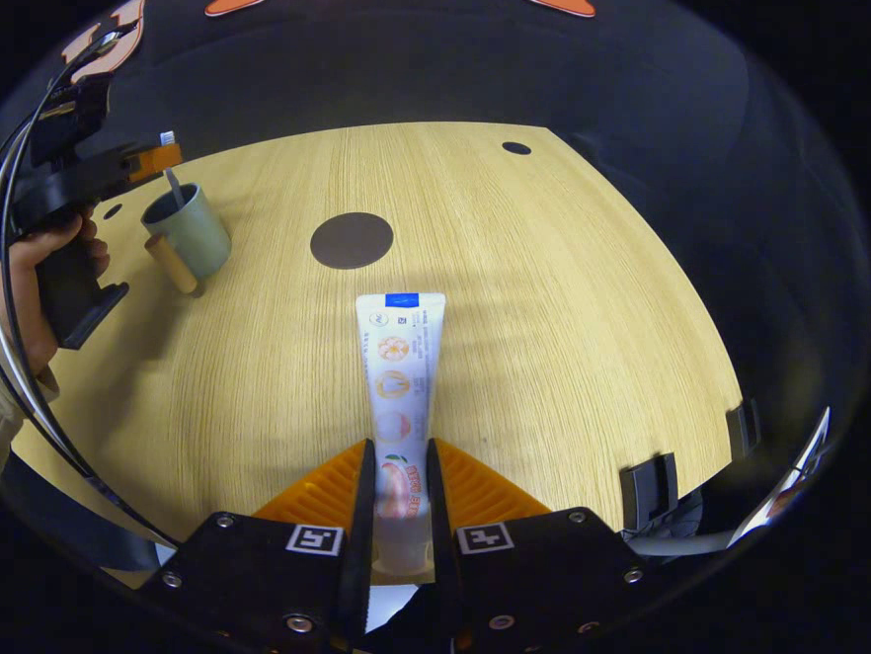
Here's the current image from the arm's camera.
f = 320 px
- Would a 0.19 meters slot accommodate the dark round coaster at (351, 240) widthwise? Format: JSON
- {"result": true}
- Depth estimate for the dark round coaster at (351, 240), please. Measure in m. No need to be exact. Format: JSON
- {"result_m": 0.34}
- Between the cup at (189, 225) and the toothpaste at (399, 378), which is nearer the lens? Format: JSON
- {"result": "toothpaste"}
